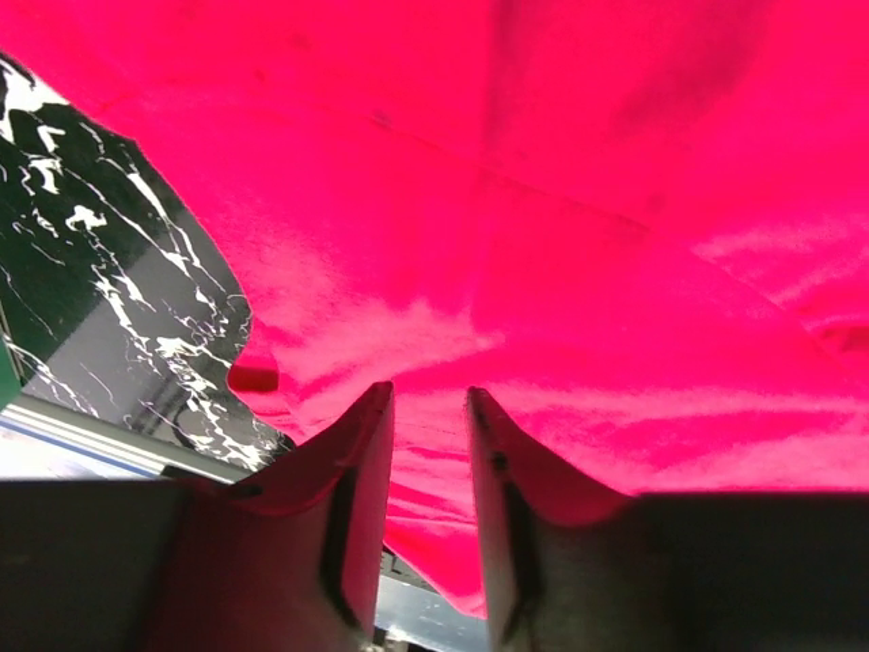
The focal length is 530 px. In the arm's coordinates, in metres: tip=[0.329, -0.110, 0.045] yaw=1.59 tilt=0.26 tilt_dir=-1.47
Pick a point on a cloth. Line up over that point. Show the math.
Cloth: at (587, 209)
Going straight down, the gripper lands at: (454, 326)
Error right in the image ≈ 0.030 m
Error up in the image ≈ 0.051 m
Image right, in the arm's axes = (cos(yaw), sin(yaw)) = (cos(1.59), sin(1.59)) = (-0.019, 1.000)
Image up, in the arm's axes = (-sin(yaw), cos(yaw)) = (-1.000, -0.019)
Move = error right × image right + error up × image up = 0.030 × (-0.019, 1.000) + 0.051 × (-1.000, -0.019) = (-0.052, 0.029) m
Target = tip + move = (0.329, -0.110) + (-0.052, 0.029) = (0.277, -0.081) m
Length of the move = √((-0.052)² + 0.029²) = 0.060 m
Lined up to begin with (within 0.02 m)? 0.060 ≥ 0.02, so no
